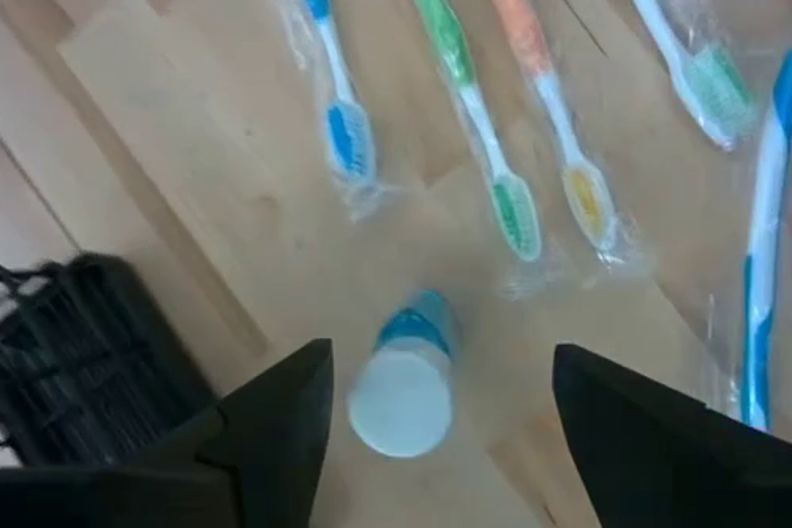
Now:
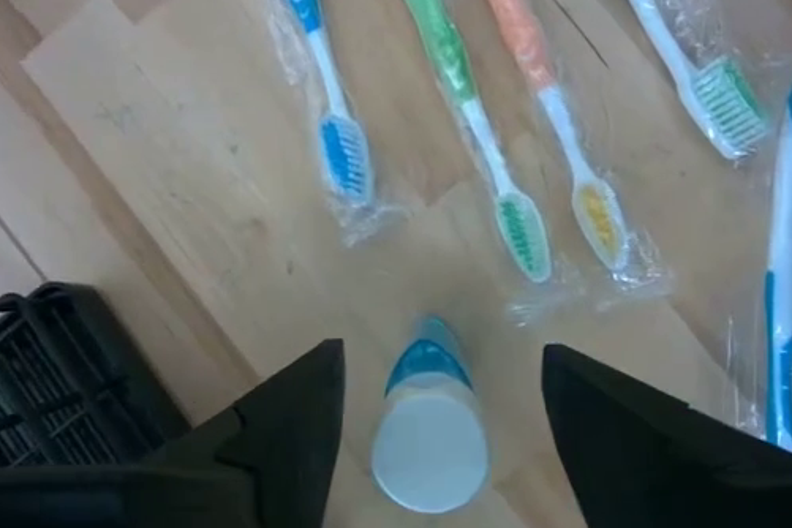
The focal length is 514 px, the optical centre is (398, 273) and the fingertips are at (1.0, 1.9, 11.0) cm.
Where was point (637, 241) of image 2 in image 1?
[622, 223]
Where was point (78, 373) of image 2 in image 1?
[109, 335]
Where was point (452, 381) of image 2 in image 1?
[430, 346]
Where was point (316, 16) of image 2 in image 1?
[325, 4]
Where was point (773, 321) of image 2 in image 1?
[750, 302]
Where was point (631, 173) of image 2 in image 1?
[623, 156]
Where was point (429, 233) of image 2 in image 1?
[426, 212]
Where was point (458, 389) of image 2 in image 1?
[433, 353]
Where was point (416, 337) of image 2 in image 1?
[406, 306]
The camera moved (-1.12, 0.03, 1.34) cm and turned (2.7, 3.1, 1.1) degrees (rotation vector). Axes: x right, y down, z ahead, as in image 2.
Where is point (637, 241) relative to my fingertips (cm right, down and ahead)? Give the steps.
In image 1: (622, 223)
Lens distortion: small
With the camera's turn undone = (622, 223) rotated by (-2.7, -3.1, -1.1) degrees = (588, 244)
Parallax in x = 588 − 637 = -49 px
Pixels from centre = 588 − 398 = 190 px
Depth = (focal length × move right − pixels from centre × move ahead) ÷ parallax = (514 × (-1.12) − 190 × 1.34) ÷ (-49) = (-575.68 − 254.6) ÷ (-49) = -830.28 ÷ (-49) = 16.9 cm
Right of the camera = (x − centre x) × depth ÷ focal length = (637 − 398) × 16.9 ÷ 514 = 7.9 cm
Down from the camera = (y − centre y) × depth ÷ focal length = (241 − 273) × 16.9 ÷ 514 = -1.1 cm
From the fingertips = (right, down, depth) − fingertips = (7.9, -1.1, 16.9) − (1.0, 1.9, 11.0) = (6.9, -3.0, 5.9) cm
If I closed now, would that point be between the fingertips? no
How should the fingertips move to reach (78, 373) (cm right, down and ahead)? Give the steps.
In image 1: (109, 335)
Lens distortion: small
With the camera's turn undone = (109, 335) rotated by (-2.7, -3.1, -1.1) degrees = (70, 368)
Parallax in x = 70 − 78 = -8 px, too small to triangulate
Depth ≈ 18.0 cm
Right of the camera = (x − centre x) × depth ÷ focal length = (78 − 398) × 18.0 ÷ 514 = -11.2 cm
Down from the camera = (y − centre y) × depth ÷ focal length = (373 − 273) × 18.0 ÷ 514 = 3.5 cm
From the fingertips = (right, down, depth) − fingertips = (-11.2, 3.5, 18.0) − (1.0, 1.9, 11.0) = (-12.2, 1.6, 7.0) cm
If I closed now, would that point be between the fingertips? no
